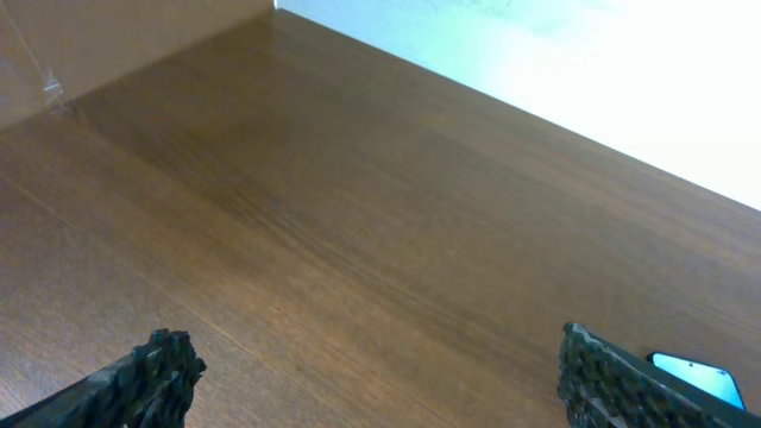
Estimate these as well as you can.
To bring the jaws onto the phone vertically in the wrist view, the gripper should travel 21.3 centimeters down.
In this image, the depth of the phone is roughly 34.7 centimeters.
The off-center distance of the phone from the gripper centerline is 29.6 centimeters to the right.
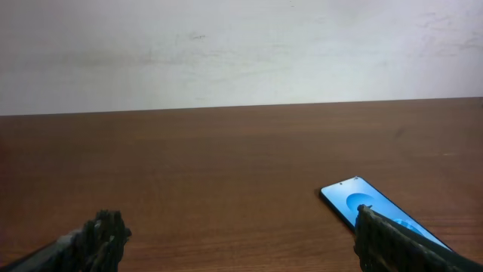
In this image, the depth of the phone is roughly 33.7 centimeters.
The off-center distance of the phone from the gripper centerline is 15.1 centimeters to the right.
